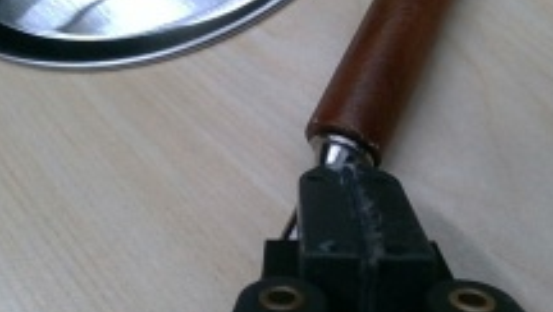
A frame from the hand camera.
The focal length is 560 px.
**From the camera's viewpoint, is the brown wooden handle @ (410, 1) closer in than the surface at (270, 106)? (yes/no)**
yes

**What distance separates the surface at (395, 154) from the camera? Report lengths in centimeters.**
Depth: 12.4 centimeters.

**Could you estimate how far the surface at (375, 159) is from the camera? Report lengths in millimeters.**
Roughly 105 millimeters from the viewpoint.

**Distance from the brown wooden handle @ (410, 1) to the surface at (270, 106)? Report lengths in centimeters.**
I get 4.2 centimeters.

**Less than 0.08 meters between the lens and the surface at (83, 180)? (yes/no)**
no

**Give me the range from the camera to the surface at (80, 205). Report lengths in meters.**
Depth: 0.131 meters.

